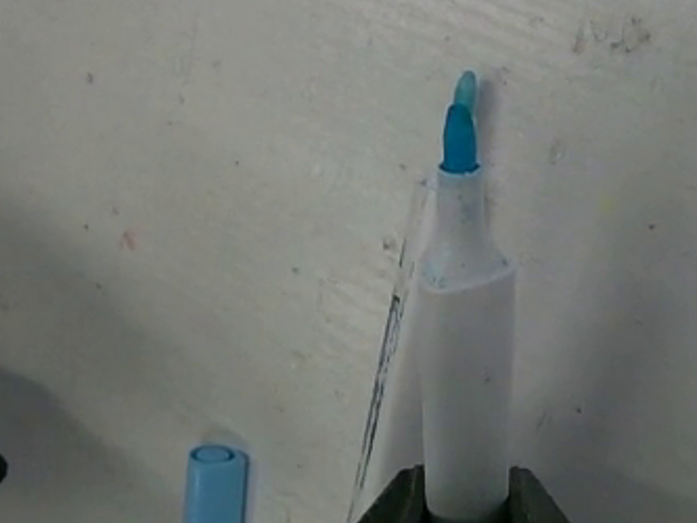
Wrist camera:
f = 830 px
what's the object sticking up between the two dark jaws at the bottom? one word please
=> marker
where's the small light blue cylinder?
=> it's on the white surface, to the left of the gripper.
Pixel (5, 421) and the blue marker at pixel (467, 335): which is further from the camera?
=> Pixel (5, 421)
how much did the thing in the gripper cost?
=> can't tell from the photo
